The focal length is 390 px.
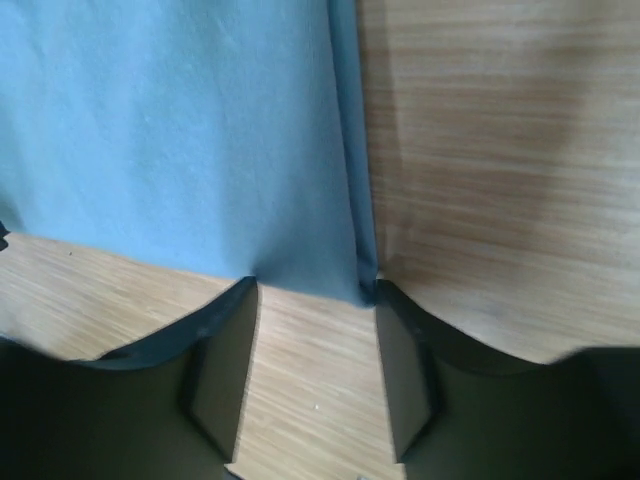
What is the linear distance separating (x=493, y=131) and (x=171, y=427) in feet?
0.339

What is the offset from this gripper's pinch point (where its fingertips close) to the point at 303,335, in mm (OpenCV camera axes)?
(-6, 29, 42)

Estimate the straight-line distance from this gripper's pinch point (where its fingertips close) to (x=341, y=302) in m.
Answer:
0.023

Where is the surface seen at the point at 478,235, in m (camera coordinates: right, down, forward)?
(0.049, -0.001, 0.123)

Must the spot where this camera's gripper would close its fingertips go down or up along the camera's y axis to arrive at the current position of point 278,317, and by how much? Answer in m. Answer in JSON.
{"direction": "down", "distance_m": 0.021}

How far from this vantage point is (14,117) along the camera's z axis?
0.654 ft

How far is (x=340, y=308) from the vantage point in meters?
0.169

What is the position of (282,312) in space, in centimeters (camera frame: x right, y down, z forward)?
(-1.9, 3.5, 19.0)

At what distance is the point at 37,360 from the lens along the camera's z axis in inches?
1.53

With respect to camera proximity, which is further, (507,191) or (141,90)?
(141,90)

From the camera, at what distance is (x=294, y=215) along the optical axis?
135 millimetres

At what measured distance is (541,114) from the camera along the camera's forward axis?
99mm

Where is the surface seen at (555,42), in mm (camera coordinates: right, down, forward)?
(55, -46, 91)

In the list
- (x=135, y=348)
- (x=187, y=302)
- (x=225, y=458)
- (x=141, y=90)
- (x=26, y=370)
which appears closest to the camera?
(x=26, y=370)

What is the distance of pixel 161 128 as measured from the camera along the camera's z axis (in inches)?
5.81

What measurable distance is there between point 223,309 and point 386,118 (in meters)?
0.074

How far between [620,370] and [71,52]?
19.7 cm

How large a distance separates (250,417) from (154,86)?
0.705 feet

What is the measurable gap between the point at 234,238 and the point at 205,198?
0.063 ft

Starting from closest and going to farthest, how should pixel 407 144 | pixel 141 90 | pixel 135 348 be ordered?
1. pixel 135 348
2. pixel 407 144
3. pixel 141 90

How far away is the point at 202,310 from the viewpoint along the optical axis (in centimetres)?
10.6

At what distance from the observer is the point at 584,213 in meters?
0.105

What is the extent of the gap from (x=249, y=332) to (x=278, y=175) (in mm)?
53

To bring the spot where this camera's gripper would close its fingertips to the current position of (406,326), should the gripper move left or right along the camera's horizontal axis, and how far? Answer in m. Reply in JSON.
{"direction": "right", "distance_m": 0.023}

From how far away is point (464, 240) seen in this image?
126mm

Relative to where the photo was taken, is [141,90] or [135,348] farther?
[141,90]

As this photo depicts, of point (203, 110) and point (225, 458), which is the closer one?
point (225, 458)
